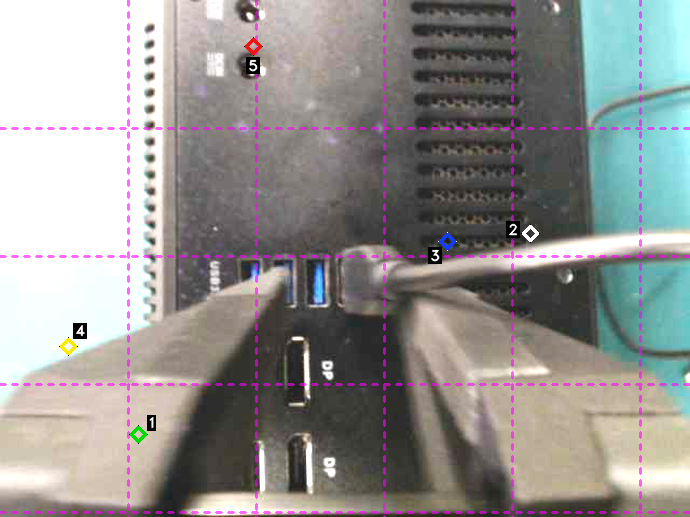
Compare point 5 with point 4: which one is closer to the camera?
point 5
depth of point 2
184 mm
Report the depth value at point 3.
183 mm
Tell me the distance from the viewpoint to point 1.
79 mm
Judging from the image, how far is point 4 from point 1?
284 mm
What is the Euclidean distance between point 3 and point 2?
22 mm
